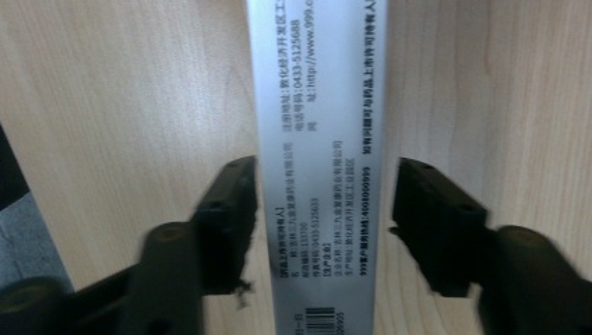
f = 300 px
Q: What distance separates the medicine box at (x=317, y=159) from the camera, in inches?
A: 3.1 in
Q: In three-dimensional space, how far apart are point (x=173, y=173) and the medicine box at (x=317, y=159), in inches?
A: 4.6 in
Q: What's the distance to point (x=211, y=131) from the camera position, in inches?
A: 6.3 in
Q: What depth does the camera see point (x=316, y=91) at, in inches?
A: 2.9 in
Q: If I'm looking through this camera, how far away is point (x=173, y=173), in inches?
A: 6.6 in
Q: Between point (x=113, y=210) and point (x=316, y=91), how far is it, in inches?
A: 6.2 in
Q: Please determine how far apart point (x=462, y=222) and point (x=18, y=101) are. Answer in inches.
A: 8.1 in
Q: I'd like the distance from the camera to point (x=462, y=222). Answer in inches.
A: 2.8 in
